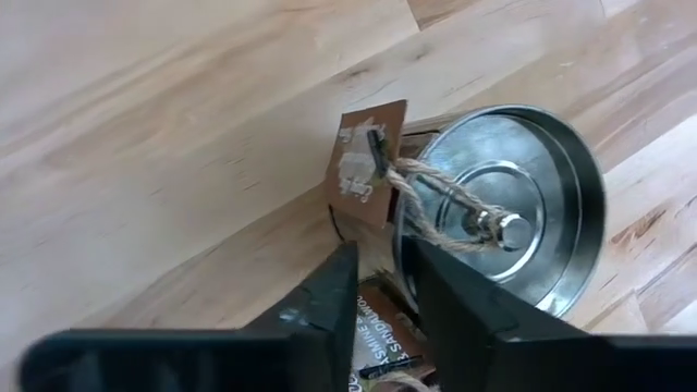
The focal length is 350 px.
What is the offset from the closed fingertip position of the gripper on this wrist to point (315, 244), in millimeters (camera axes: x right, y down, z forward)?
(-29, 5, 80)

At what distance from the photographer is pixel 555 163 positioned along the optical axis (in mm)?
130

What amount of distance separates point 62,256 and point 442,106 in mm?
208

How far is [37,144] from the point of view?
0.513 feet

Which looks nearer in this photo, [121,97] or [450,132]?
[450,132]

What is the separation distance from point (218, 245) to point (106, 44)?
10.6 cm

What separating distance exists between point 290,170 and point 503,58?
14.1 centimetres

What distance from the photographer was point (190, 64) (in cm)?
17.0

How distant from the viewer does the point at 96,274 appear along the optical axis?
167 mm

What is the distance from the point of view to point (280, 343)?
0.035 meters

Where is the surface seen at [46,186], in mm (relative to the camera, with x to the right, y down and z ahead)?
(-139, -6, 159)

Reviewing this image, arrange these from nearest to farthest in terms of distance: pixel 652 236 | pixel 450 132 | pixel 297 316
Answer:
1. pixel 297 316
2. pixel 450 132
3. pixel 652 236

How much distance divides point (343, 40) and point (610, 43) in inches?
6.86

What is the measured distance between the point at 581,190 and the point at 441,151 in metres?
0.061

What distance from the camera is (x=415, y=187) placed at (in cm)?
10.8

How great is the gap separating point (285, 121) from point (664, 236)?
278 mm

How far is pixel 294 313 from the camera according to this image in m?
0.063

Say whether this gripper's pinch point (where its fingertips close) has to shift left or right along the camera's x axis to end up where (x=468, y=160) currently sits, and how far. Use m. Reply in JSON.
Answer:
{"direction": "right", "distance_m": 0.029}

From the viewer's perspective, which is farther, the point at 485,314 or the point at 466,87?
the point at 466,87

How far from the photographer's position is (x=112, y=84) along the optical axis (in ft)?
0.531

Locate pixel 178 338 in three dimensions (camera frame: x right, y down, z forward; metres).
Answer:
(-0.017, 0.014, 0.035)

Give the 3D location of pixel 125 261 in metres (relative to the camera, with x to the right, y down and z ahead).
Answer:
(-0.109, 0.030, 0.169)

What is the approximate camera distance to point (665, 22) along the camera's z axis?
0.762 ft

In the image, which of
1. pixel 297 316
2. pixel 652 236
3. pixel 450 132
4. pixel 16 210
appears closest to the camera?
pixel 297 316

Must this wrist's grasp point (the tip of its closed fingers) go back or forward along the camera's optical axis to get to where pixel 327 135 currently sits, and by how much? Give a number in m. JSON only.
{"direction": "forward", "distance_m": 0.078}

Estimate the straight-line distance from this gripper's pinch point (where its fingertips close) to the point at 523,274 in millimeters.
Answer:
56
